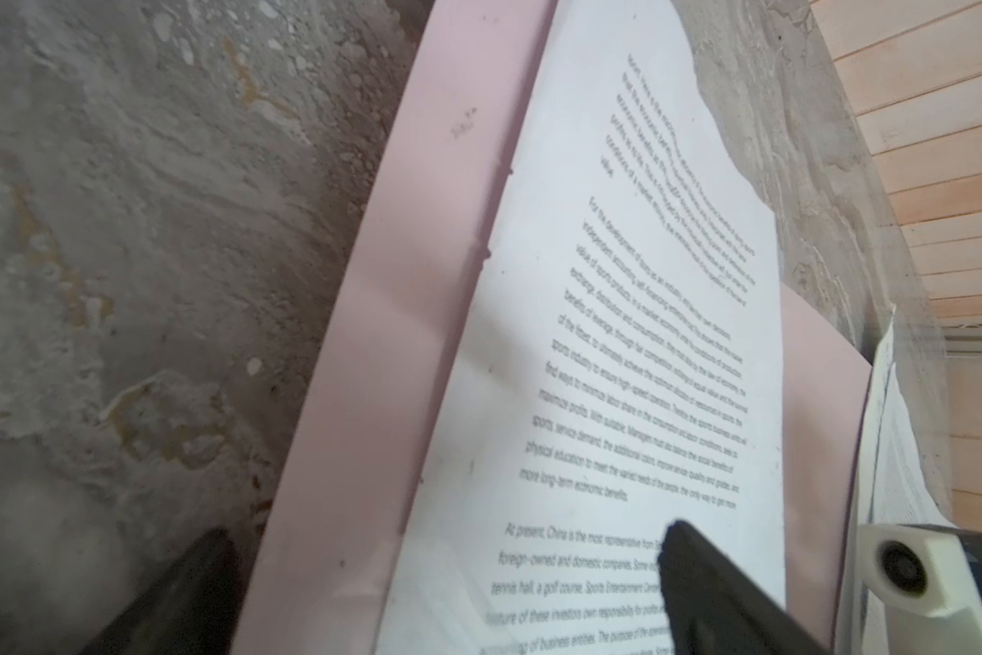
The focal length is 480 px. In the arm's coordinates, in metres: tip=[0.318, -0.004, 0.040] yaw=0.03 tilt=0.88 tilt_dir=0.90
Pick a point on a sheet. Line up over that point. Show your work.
Sheet: pixel (612, 413)
Going straight down, the gripper lands at: (397, 534)
Offset right in the image ≈ 0.072 m
Offset up in the image ≈ 0.020 m
Image right, in the arm's axes = (cos(yaw), sin(yaw)) = (cos(0.03), sin(0.03)) = (1.000, 0.030)
Image up, in the arm's axes = (-sin(yaw), cos(yaw)) = (-0.030, 1.000)
Move = offset right * image right + offset up * image up = 0.072 * (1.000, 0.030) + 0.020 * (-0.030, 1.000) = (0.071, 0.022) m
Goal = tip + move = (0.318, -0.004) + (0.071, 0.022) = (0.389, 0.018) m
Distance to move = sqrt(0.071^2 + 0.022^2) = 0.074 m
Lined up before moving (within 0.02 m)? 0.074 >= 0.02, so no
